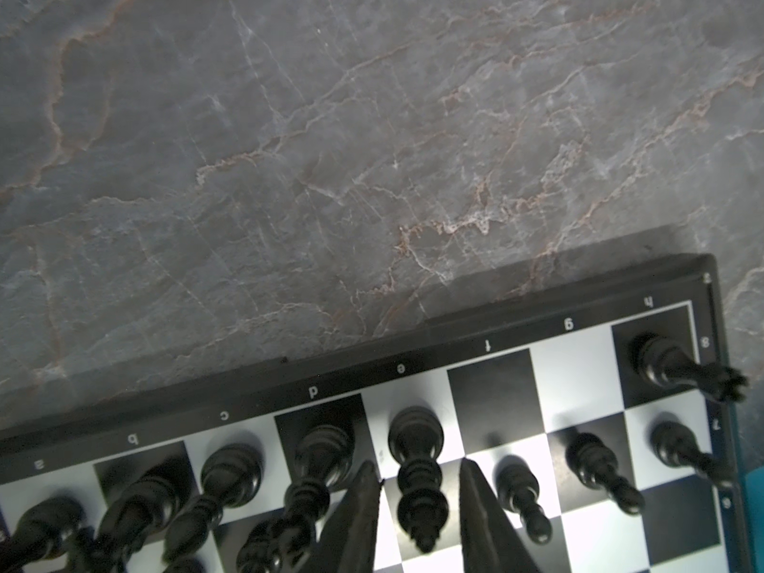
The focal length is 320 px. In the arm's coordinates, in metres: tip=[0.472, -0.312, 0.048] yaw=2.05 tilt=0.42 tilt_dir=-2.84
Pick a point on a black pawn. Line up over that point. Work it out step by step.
Black pawn: pixel (590, 458)
Where the gripper would land: (418, 477)
Gap right in the picture ≈ 0.064 m
Gap up in the picture ≈ -0.006 m (measured parallel to the ground, though from here the point appears above the landing spot)
Picture right, in the arm's axes = (cos(yaw), sin(yaw)) = (cos(2.05), sin(2.05)) = (-0.461, 0.887)
Picture up, in the arm's axes = (-sin(yaw), cos(yaw)) = (-0.887, -0.461)
Move = gap right * picture right + gap up * picture up = 0.064 * (-0.461, 0.887) + (-0.006) * (-0.887, -0.461) = (-0.024, 0.060) m
Goal = tip + move = (0.472, -0.312) + (-0.024, 0.060) = (0.448, -0.252) m
Length of the move = sqrt((-0.024)^2 + 0.060^2) = 0.065 m
Lined up to begin with (within 0.02 m)? 0.065 >= 0.02, so no
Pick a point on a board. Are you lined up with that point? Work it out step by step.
Board: pixel (520, 371)
Where the gripper would land: (418, 477)
Gap right in the picture ≈ 0.040 m
Gap up in the picture ≈ 0.022 m
Picture right, in the arm's axes = (cos(yaw), sin(yaw)) = (cos(2.05), sin(2.05)) = (-0.461, 0.887)
Picture up, in the arm's axes = (-sin(yaw), cos(yaw)) = (-0.887, -0.461)
Move = gap right * picture right + gap up * picture up = 0.040 * (-0.461, 0.887) + 0.022 * (-0.887, -0.461) = (-0.038, 0.025) m
Goal = tip + move = (0.472, -0.312) + (-0.038, 0.025) = (0.434, -0.287) m
Length of the move = sqrt((-0.038)^2 + 0.025^2) = 0.045 m
Lined up (within 0.02 m)? 0.045 >= 0.02, so no
